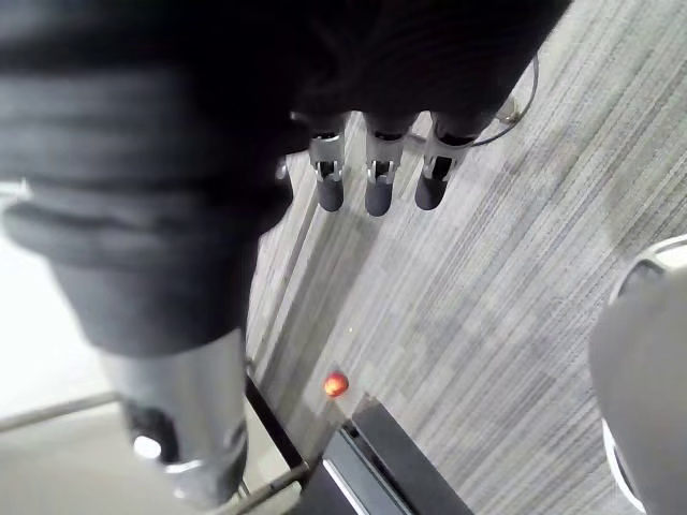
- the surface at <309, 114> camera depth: 9.1 centimetres
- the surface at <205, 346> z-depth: 6.4 centimetres
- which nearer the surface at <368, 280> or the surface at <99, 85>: the surface at <99, 85>
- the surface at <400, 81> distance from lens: 7.5 centimetres
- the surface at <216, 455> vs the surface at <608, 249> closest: the surface at <216, 455>
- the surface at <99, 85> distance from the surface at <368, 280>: 78.8 centimetres
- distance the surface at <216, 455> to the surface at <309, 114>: 9.1 centimetres
